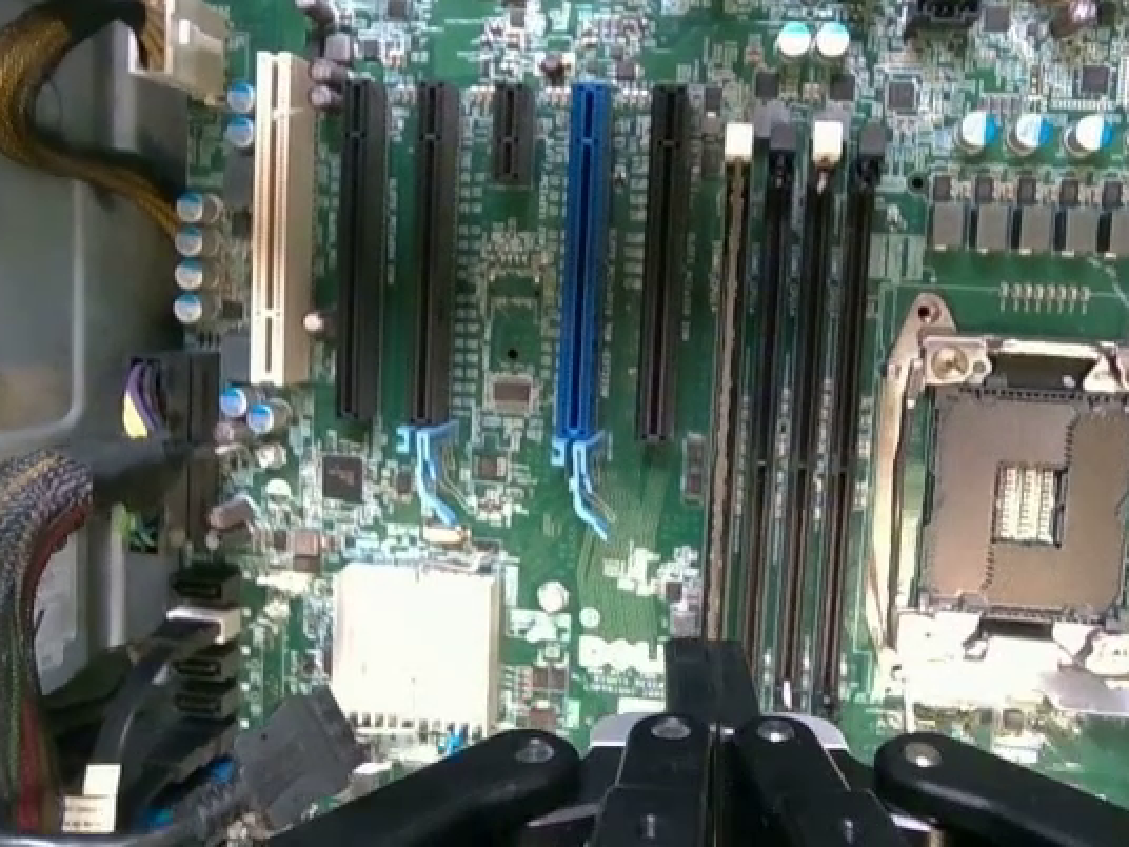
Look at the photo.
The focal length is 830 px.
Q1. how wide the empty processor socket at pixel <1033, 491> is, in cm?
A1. To grasp the empty processor socket at pixel <1033, 491>, the gripper must open about 4.8 cm.

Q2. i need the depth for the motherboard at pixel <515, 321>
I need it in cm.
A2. From the lens, the motherboard at pixel <515, 321> is about 22.5 cm away.

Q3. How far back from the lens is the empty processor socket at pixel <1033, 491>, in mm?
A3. The distance from the camera to the empty processor socket at pixel <1033, 491> is 211 mm.

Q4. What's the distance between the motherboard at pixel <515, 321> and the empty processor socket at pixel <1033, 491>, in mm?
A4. The estimated distance from the empty processor socket at pixel <1033, 491> to the motherboard at pixel <515, 321> is 142 mm.

